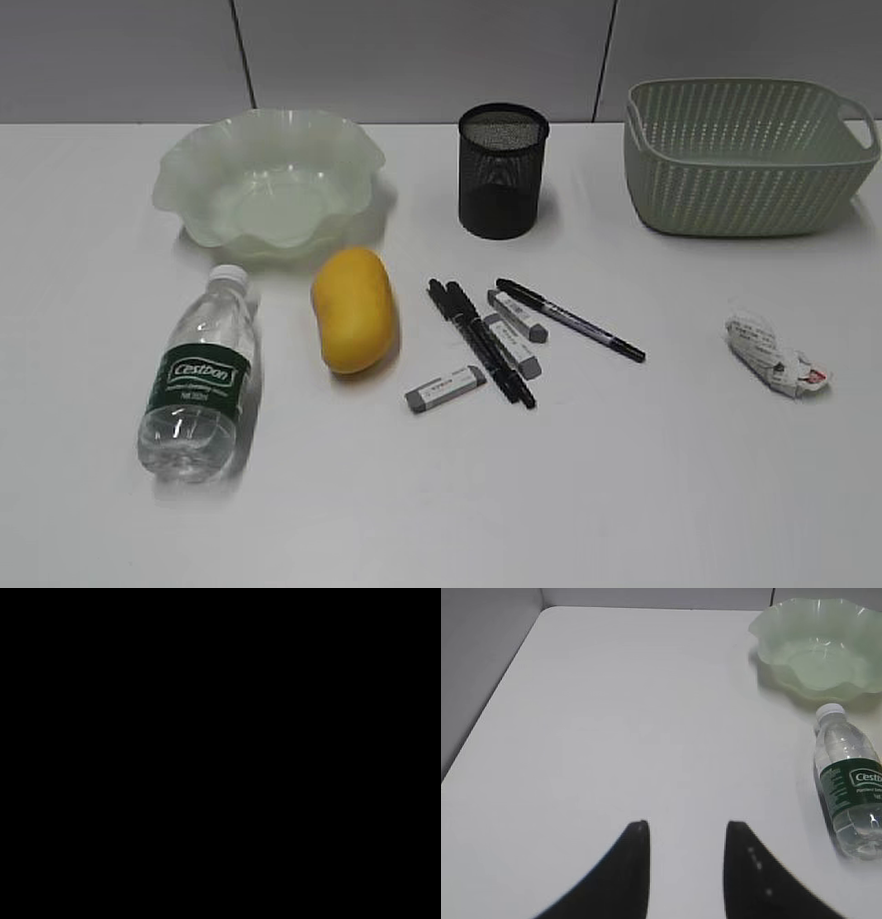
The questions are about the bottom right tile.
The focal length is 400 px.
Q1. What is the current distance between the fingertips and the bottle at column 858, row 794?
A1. 289 millimetres

